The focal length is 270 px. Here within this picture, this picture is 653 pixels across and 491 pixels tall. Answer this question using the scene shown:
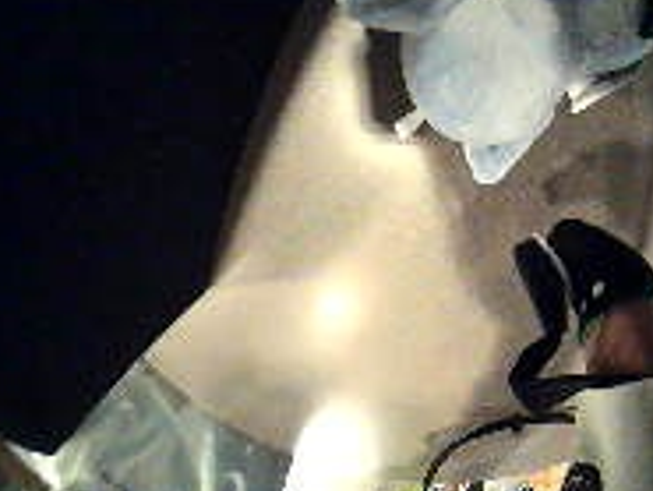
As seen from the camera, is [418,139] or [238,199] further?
[238,199]

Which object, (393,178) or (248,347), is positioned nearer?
(393,178)

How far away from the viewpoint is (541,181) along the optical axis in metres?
0.095

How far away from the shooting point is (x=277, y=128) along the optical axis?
120 mm

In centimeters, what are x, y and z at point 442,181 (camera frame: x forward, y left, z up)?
(10.9, -5.0, 2.7)

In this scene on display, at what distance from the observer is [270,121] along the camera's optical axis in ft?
0.390

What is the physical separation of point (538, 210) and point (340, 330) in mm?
132

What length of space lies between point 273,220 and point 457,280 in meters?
0.101

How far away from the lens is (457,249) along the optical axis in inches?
4.84

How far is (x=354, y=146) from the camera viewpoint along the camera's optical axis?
0.373 ft

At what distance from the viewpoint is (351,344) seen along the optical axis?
178mm

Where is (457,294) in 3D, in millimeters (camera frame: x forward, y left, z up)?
(136, -69, -28)

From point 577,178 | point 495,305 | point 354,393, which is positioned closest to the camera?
point 577,178

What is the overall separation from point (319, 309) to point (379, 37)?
5.82 inches

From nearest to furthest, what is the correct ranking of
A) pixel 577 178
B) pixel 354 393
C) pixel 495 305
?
pixel 577 178, pixel 495 305, pixel 354 393

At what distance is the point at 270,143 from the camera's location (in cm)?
12.4

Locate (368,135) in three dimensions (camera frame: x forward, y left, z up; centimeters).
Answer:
(11.0, -1.8, 4.7)

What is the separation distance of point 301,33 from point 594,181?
0.483 ft

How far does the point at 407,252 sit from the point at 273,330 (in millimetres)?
114

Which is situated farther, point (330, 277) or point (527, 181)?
point (330, 277)

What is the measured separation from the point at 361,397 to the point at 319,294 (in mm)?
111

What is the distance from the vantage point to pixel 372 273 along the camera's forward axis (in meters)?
0.144

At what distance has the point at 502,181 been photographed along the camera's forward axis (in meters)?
0.101
